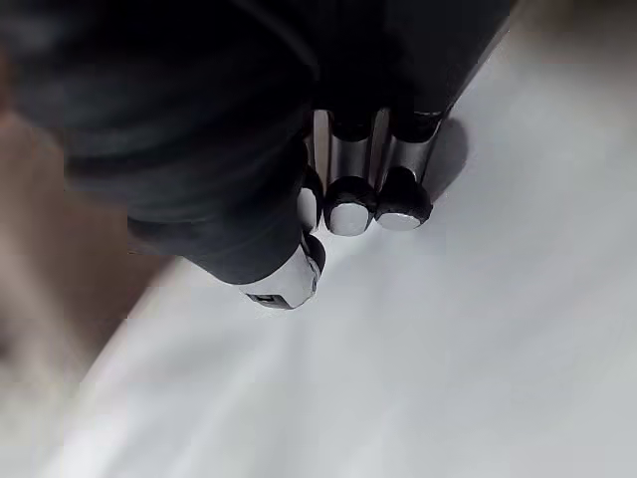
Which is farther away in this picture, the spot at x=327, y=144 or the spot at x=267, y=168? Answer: the spot at x=327, y=144
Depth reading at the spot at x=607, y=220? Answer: 11.2 cm
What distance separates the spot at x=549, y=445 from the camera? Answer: 11.5 cm
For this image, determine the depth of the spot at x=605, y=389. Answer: 10.7 cm
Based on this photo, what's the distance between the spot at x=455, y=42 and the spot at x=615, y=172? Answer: 9.7 cm
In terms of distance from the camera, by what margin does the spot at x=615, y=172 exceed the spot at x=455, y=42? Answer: 4.6 cm
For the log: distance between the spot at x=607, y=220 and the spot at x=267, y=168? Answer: 13.2 cm
